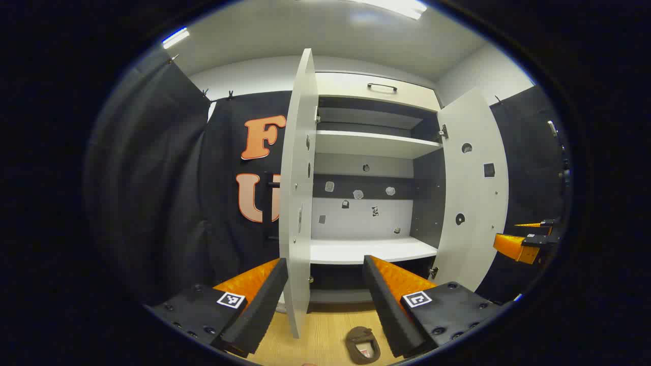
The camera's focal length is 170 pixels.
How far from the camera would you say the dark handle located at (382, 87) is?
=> The distance from the camera to the dark handle located at (382, 87) is 20.7 inches.
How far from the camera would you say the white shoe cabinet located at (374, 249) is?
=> The distance from the camera to the white shoe cabinet located at (374, 249) is 21.2 inches.
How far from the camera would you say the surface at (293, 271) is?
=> The distance from the camera to the surface at (293, 271) is 9.4 inches.
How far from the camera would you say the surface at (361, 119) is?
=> The distance from the camera to the surface at (361, 119) is 27.4 inches.
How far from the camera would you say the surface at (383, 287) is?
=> The distance from the camera to the surface at (383, 287) is 3.4 inches.
